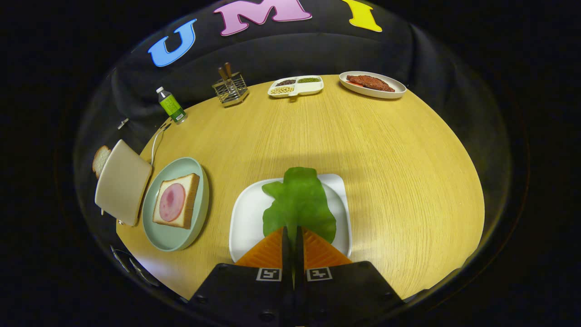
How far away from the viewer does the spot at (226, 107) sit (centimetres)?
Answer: 41.6 centimetres.
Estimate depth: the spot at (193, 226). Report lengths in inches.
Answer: 5.7 inches.
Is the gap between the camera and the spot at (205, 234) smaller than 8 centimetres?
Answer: No.
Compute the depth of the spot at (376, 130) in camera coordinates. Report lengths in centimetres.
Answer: 23.5 centimetres.
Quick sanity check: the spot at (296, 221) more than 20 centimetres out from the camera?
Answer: No.
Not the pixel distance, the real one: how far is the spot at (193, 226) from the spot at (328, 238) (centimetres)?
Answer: 16.4 centimetres.
